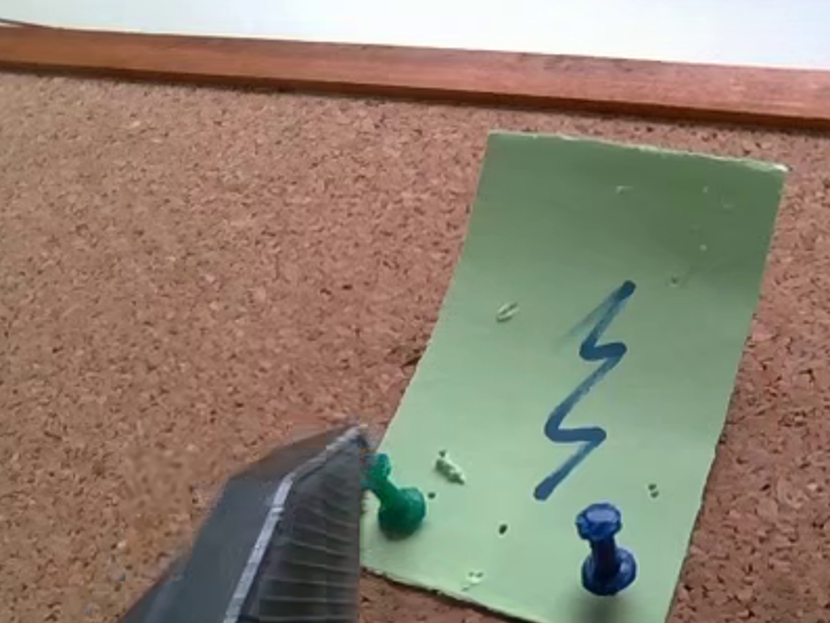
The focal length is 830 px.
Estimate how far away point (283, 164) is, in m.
0.181
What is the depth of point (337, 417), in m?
0.136
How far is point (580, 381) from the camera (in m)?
0.131
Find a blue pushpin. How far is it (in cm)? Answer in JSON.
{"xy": [607, 569], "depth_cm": 10.5}
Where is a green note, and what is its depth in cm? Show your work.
Pixel: (603, 245)
Opposite edges: (500, 612), (637, 147)
Size in the image = √((637 − 500)² + (612 − 147)²) = 485 px
True size ≈ 7.6 cm
Distance = focal length × true size / size in the image = 830 × 7.6 / 485 = 13.0 cm
